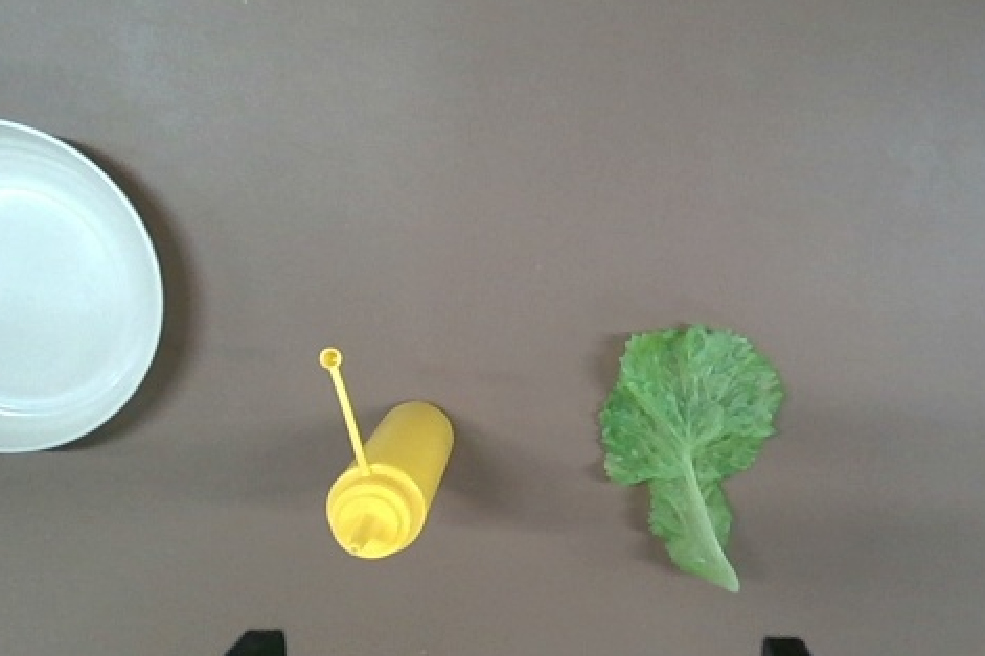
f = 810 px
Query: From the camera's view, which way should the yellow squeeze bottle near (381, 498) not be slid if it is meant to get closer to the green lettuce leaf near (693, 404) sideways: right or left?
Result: left
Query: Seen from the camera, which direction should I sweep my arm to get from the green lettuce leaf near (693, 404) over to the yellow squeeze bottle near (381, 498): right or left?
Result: left
